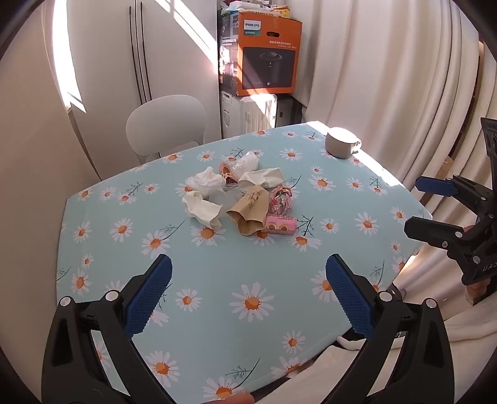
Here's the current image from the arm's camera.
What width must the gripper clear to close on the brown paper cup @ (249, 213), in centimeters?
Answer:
6.1 centimeters
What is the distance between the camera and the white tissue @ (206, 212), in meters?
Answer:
0.339 meters
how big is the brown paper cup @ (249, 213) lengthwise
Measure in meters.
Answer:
0.087 meters
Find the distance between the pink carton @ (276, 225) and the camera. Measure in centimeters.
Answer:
34.0 centimeters
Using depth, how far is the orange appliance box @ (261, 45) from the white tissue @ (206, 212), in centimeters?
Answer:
101.2 centimeters
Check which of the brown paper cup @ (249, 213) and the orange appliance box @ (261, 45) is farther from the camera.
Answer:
the orange appliance box
